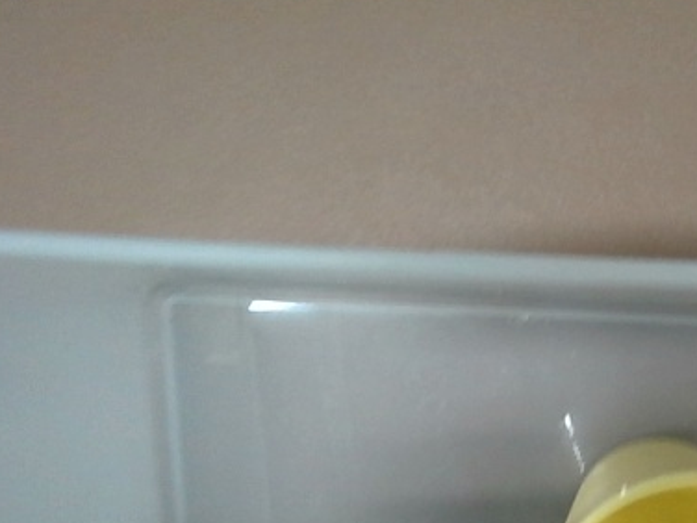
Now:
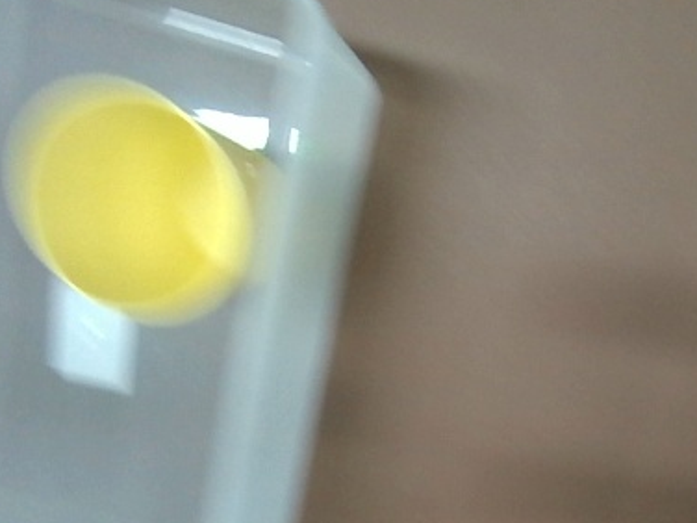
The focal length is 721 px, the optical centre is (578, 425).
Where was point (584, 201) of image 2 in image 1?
out of view
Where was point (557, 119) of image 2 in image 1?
out of view
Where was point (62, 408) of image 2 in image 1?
out of view
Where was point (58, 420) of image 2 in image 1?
out of view
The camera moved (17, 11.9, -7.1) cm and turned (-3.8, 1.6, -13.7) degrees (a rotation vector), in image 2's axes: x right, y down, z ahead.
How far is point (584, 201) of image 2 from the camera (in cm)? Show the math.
Match in image 1: out of view, so can't triangulate
Depth ≈ 32.7 cm
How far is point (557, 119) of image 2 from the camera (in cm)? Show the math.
Match in image 1: out of view, so can't triangulate
Depth ≈ 31.8 cm
